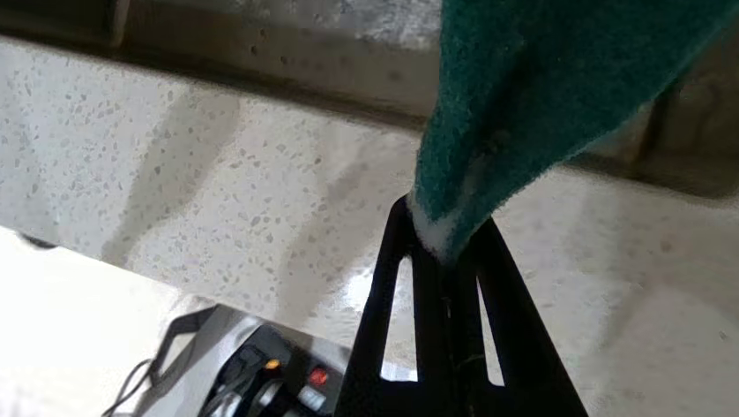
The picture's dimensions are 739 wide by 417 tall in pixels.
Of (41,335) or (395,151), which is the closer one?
(395,151)

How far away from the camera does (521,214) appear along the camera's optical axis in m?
0.229

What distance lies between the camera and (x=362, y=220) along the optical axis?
250 millimetres

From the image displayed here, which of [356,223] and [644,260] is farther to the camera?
[356,223]

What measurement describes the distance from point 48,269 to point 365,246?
1386mm

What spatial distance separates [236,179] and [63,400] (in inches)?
55.66

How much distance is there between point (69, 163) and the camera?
0.297 metres

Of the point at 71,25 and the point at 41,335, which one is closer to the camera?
the point at 71,25

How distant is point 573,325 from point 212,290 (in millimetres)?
166

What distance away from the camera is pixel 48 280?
139.1 cm

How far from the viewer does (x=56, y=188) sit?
0.985ft

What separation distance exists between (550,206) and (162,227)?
0.601 feet

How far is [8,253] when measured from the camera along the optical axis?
1429 millimetres

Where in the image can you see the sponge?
(568, 56)

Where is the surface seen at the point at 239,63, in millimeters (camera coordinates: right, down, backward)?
(-110, -122, -488)

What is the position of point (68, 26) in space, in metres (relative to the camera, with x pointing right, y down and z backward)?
(-0.253, -0.152, -0.487)

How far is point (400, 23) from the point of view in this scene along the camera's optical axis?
441 millimetres

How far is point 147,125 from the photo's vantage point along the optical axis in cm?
28.1
